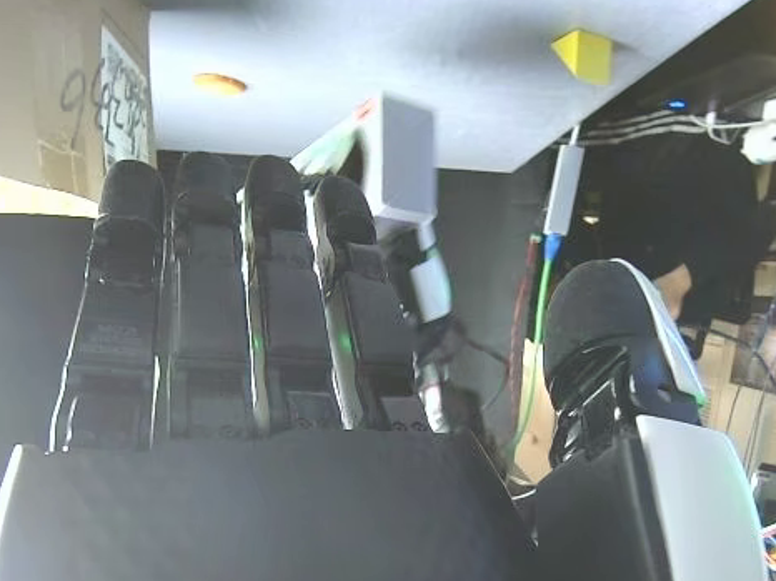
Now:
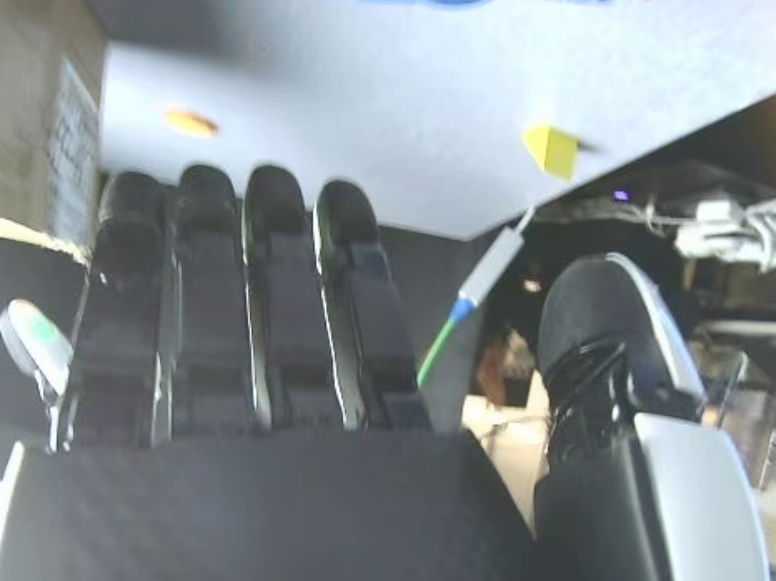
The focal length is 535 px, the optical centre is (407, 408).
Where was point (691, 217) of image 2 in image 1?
[757, 118]
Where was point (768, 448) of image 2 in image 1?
out of view
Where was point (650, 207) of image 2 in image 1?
[710, 113]
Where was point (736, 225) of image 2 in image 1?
out of view
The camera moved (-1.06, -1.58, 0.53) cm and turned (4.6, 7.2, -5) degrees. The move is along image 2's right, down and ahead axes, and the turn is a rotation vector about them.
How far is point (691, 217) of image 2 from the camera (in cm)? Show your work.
Match in image 1: (757, 118)
Lens distortion: too large to triangulate
Estimated depth ≈ 109.8 cm
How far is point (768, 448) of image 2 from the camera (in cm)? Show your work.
Match in image 1: out of view, so can't triangulate
Estimated depth ≈ 230.6 cm
